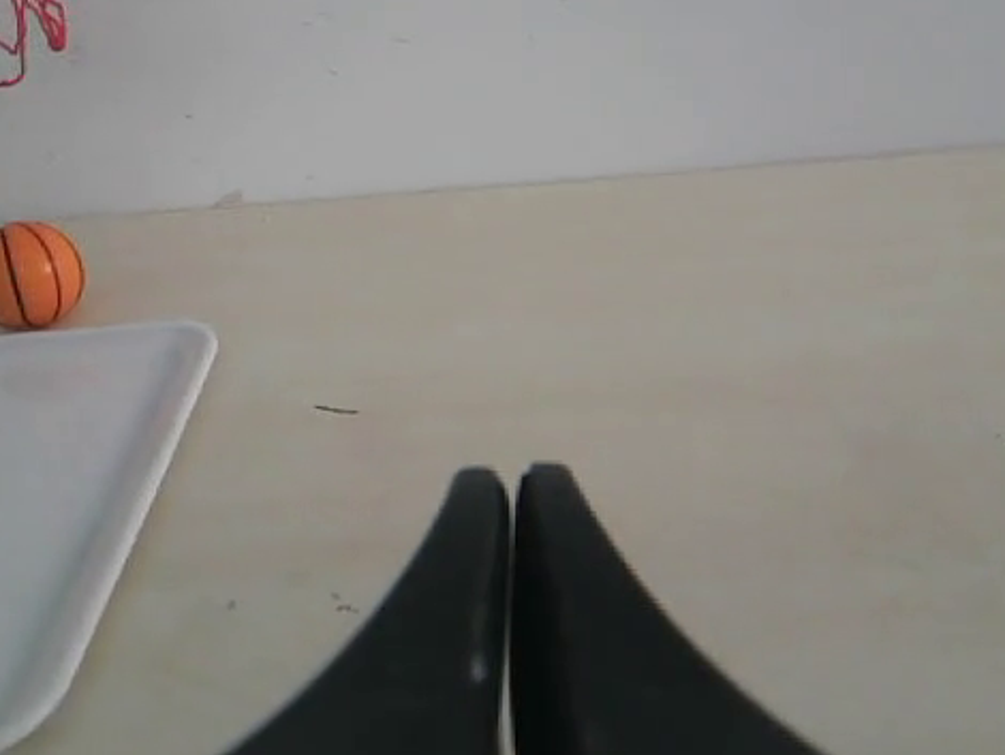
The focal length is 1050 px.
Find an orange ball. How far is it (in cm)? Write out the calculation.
Location: (24, 272)
Opposite edges: (25, 223), (25, 328)
Size in pixels = 328 - 223 = 105 px
Actual size ≈ 5.8 cm
Distance = focal length × actual size / size in pixels = 1050 × 5.8 / 105 = 58.0 cm
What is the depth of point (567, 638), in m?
0.081
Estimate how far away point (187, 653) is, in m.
0.386
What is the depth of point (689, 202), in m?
0.665
